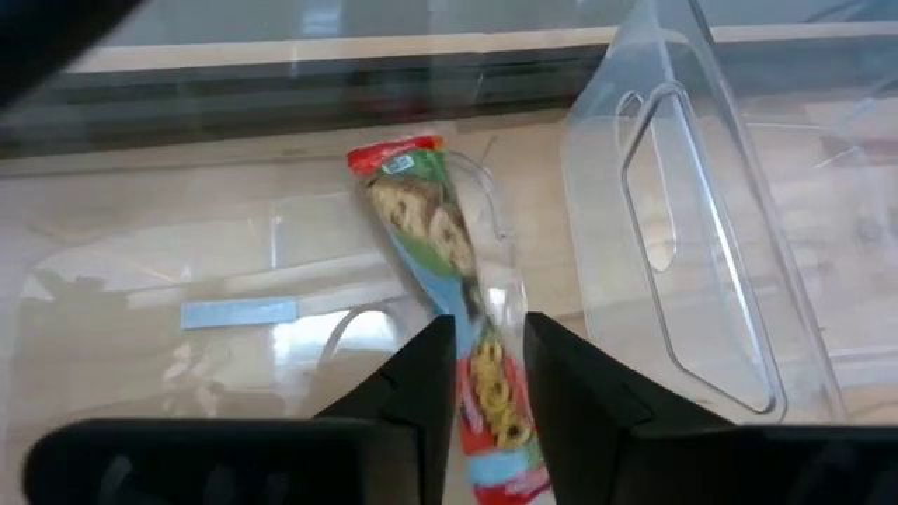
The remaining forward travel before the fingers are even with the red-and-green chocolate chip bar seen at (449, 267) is 48 mm.
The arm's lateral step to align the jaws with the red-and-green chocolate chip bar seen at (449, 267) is 11 mm left.
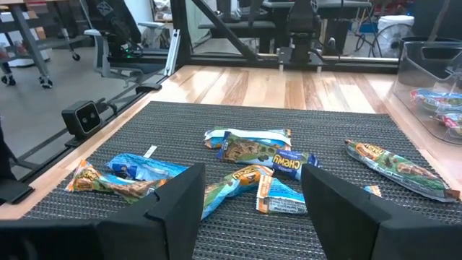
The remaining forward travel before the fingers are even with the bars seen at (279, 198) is 113 mm.
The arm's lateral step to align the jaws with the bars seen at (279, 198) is 40 mm right.
